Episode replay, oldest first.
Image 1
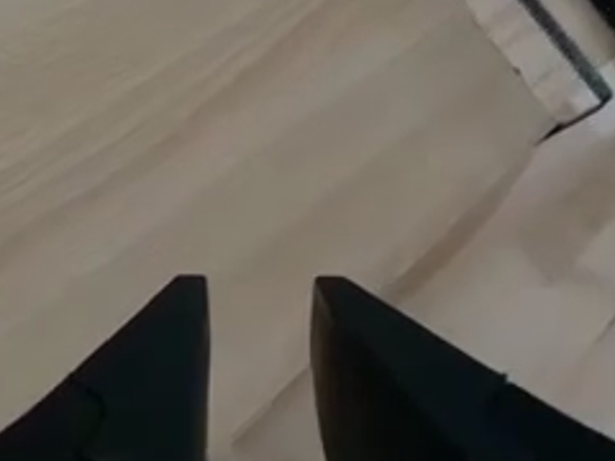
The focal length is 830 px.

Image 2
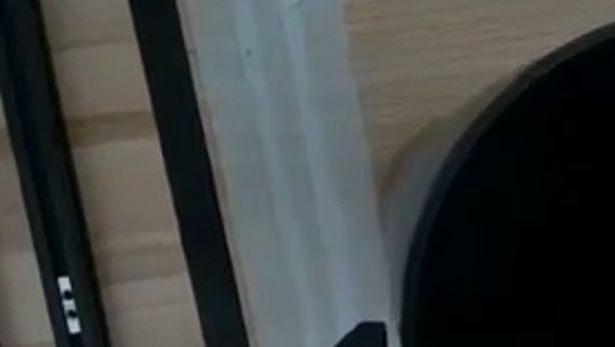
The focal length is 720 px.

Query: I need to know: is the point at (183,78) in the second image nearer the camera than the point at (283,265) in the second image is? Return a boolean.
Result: true
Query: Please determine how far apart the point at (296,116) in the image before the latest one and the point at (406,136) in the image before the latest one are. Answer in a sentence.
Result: The segment joining the point at (296,116) in the image before the latest one and the point at (406,136) in the image before the latest one has a length of 58 millimetres.
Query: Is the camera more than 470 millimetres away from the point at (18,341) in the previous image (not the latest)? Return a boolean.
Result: false
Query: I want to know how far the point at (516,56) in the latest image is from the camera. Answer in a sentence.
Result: Seen from the camera, the point at (516,56) in the latest image lies at a depth of 217 millimetres.
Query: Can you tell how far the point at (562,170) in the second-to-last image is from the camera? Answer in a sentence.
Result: The scene depth at the point at (562,170) in the second-to-last image is 667 millimetres.
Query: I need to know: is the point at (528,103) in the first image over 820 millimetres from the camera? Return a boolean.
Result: false
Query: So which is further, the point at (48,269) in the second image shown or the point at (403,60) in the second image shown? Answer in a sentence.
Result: From the camera's viewpoint, the farther of the point at (48,269) in the second image shown and the point at (403,60) in the second image shown is the point at (48,269) in the second image shown.
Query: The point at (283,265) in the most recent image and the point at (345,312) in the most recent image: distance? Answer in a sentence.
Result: The point at (345,312) in the most recent image lies at a distance from the point at (283,265) in the most recent image of about 24 millimetres.
